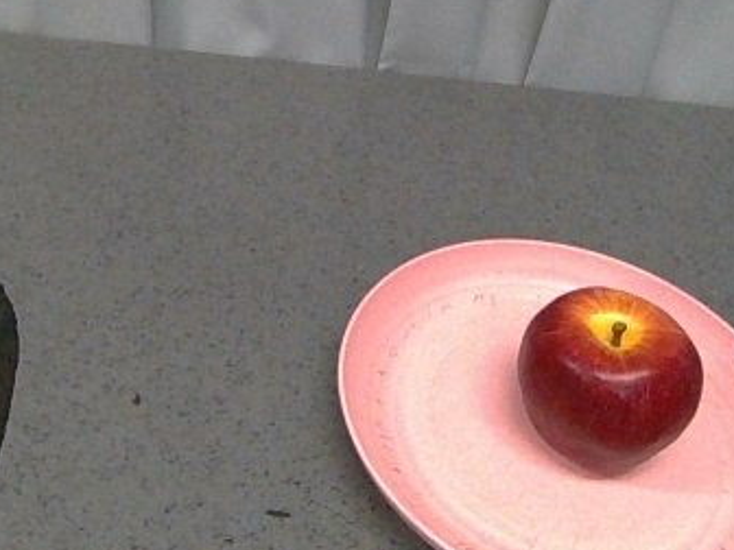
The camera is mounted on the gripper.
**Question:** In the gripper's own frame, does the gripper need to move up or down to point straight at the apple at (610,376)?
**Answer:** Down

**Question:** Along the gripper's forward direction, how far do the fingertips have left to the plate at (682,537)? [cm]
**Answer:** Approx. 17.4 cm

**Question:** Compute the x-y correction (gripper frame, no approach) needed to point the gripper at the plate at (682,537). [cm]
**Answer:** 16.7 cm to the right and 27.7 cm down

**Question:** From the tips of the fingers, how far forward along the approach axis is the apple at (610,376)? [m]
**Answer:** Approx. 0.204 m

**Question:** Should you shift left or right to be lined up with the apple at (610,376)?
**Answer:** Right

